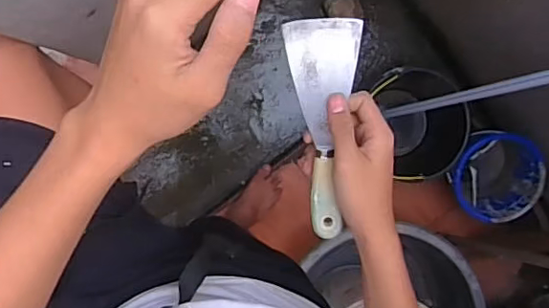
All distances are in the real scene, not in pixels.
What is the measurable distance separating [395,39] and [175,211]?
0.823 m

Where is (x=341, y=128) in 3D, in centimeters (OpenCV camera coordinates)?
(6.0, -2.3, 48.5)

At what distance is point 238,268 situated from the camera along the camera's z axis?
692 millimetres

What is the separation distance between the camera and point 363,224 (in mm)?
487

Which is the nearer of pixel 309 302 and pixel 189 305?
pixel 189 305

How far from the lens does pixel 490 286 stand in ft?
5.287

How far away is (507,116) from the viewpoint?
1.513 meters

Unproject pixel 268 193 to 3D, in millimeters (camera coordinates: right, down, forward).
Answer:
(-18, 116, 1590)

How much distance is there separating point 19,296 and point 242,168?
1263 mm

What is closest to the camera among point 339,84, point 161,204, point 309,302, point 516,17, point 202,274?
point 339,84

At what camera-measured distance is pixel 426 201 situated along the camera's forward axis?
1645 millimetres

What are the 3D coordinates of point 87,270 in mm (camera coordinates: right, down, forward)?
(-213, 132, 619)

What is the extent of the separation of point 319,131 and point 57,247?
25.7 cm

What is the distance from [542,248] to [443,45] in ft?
2.199

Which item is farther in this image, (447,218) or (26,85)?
(447,218)

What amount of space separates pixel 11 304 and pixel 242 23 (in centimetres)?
23.0

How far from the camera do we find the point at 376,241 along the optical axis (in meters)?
0.485

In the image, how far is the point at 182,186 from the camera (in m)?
1.573

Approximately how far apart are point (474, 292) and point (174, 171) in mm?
864

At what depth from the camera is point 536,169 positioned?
4.655ft

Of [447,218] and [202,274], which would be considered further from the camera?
[447,218]

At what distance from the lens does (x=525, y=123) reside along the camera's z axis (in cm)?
144.9

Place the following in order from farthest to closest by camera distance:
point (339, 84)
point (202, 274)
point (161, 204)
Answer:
1. point (161, 204)
2. point (202, 274)
3. point (339, 84)
